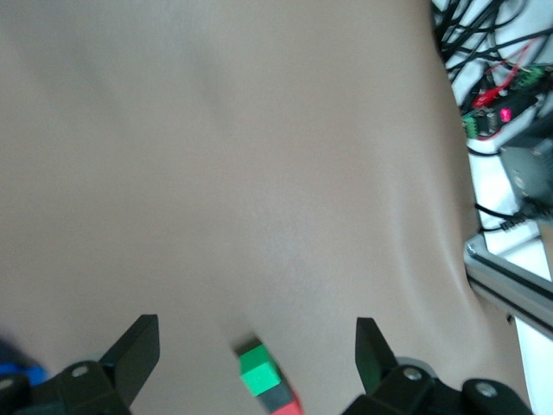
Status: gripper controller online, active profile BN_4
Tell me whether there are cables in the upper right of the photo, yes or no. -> Yes, there are.
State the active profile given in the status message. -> BN_4
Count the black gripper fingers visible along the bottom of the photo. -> Two
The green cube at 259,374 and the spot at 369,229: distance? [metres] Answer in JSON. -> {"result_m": 0.219}
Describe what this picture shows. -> A beige surface with a small row of colored blocks between two black gripper fingers, with cables, electronics and a metal rail at the right.
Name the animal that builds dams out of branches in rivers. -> The beaver
